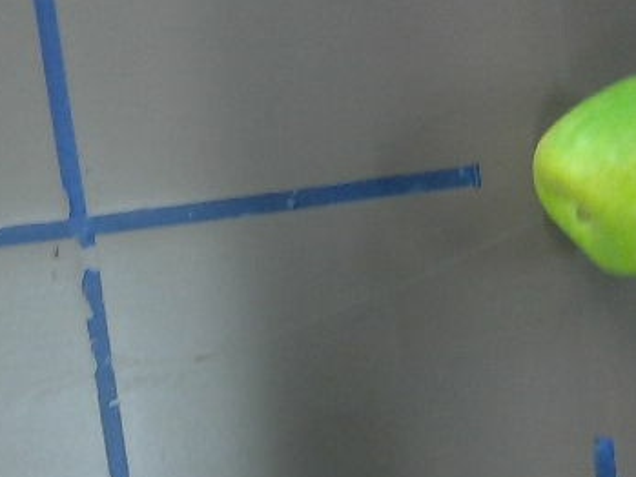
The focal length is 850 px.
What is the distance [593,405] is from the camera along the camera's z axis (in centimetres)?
42.8

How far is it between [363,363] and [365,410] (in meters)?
0.024

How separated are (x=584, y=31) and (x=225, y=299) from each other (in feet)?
0.676

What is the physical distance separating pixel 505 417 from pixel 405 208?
0.117 m

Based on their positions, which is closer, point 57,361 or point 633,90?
point 633,90

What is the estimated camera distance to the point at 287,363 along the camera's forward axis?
0.414 m

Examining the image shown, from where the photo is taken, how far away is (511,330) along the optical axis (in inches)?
16.64

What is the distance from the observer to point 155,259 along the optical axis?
1.336 feet

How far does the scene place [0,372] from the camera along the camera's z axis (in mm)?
408

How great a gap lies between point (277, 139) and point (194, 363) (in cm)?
11.6

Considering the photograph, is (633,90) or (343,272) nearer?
(633,90)

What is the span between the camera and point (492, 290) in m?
0.420

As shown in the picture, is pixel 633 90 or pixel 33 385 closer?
pixel 633 90

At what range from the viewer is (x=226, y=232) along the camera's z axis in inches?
16.05

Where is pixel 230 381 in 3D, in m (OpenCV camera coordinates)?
(-0.043, 0.071, 0.414)

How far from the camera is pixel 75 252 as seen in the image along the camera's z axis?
1.330ft

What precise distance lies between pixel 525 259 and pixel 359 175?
89mm

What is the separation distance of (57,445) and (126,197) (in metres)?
0.130

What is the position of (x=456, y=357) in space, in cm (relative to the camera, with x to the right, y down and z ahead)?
(6.7, 5.9, 42.2)

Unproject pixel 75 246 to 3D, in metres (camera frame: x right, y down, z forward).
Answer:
(-0.118, 0.004, 0.405)

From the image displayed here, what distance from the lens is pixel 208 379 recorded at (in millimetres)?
414
